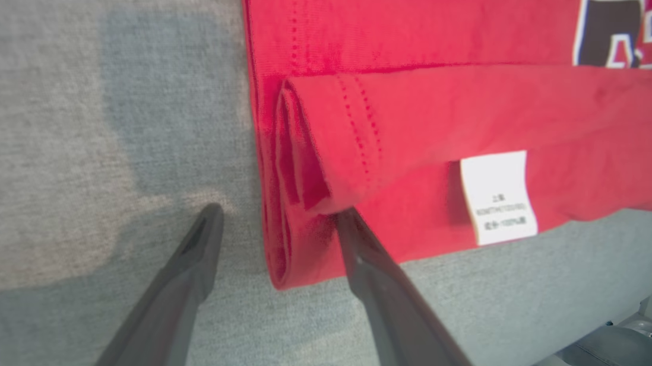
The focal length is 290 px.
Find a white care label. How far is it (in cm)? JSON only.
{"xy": [509, 212], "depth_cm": 10.5}
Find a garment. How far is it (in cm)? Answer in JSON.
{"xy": [421, 63], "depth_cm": 9.9}
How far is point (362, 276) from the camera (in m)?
0.077
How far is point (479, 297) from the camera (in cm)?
15.1
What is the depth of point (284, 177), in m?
0.089
